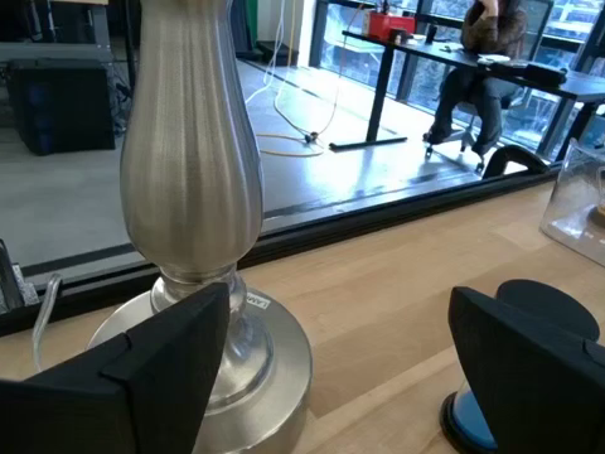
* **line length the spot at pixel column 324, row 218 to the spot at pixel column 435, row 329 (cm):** 15.6
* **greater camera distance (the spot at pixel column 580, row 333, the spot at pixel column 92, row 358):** spot at pixel column 580, row 333
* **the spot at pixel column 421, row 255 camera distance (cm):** 41.3
